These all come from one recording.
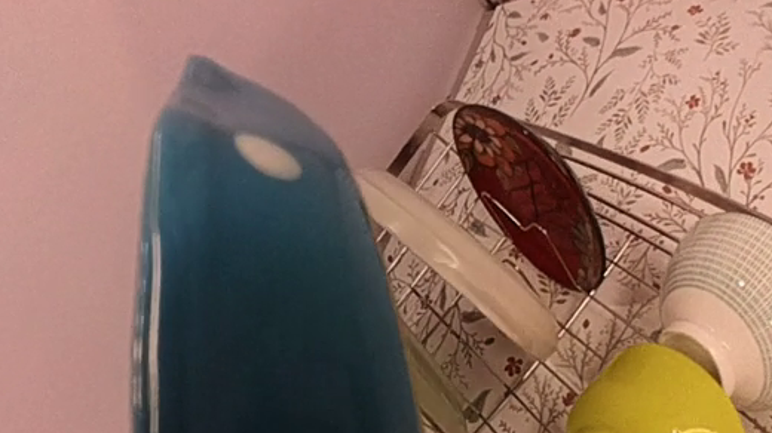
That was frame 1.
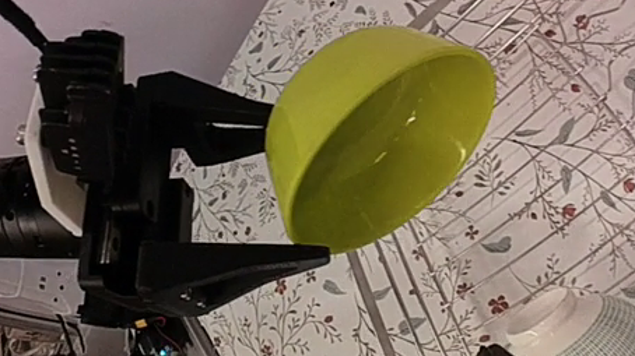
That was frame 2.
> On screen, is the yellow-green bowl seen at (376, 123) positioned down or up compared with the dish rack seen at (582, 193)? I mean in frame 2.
up
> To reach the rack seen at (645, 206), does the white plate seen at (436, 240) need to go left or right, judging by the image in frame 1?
right
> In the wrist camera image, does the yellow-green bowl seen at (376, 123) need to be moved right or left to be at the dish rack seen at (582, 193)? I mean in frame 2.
right
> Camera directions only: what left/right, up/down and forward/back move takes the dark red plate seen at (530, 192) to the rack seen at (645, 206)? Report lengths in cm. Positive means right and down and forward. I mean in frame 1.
(+11, +0, +2)
